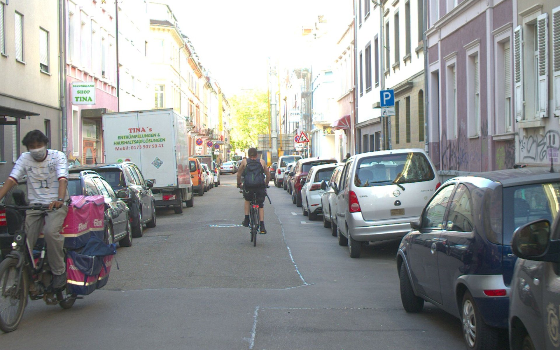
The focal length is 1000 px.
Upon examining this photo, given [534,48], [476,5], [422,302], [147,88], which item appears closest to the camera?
[422,302]

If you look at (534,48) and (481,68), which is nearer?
(534,48)

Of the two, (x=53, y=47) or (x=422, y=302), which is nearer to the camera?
(x=422, y=302)

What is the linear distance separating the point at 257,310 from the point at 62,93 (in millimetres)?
24209

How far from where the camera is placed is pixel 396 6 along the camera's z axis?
3964 cm

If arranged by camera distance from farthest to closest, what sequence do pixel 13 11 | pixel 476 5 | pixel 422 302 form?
pixel 13 11
pixel 476 5
pixel 422 302

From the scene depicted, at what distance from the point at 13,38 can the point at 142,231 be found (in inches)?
345

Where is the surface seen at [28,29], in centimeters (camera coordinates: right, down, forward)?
(-719, -406, 2877)

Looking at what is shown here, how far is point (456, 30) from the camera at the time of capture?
26.6 meters

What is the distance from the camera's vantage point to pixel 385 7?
1675 inches

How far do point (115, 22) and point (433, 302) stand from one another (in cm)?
3768

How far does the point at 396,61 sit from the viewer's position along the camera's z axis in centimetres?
4018

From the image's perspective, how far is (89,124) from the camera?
3759 centimetres

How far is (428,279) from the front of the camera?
9205 millimetres

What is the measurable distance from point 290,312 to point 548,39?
9727 millimetres

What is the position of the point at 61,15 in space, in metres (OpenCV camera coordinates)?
(-7.21, -5.16, 33.30)

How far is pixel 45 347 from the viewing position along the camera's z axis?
8.32m

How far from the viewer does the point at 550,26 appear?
1791 cm

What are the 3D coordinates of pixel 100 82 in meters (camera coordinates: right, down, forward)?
(-6.35, -3.16, 35.72)

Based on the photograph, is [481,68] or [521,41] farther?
[481,68]

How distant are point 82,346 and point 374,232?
7848mm

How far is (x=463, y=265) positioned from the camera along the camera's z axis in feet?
26.3

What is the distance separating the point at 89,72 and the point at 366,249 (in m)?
24.5
